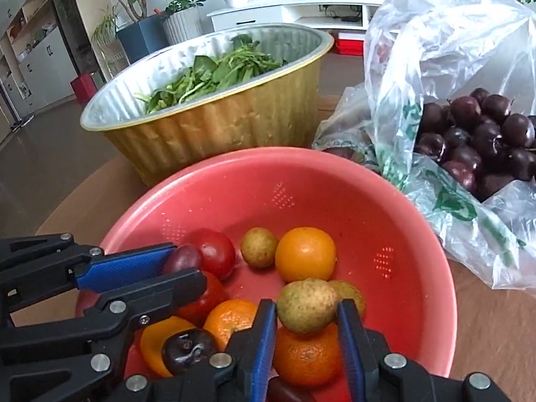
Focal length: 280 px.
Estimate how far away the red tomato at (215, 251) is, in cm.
18.1
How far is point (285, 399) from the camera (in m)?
0.127
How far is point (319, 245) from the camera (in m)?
0.160
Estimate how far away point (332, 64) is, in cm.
149.6
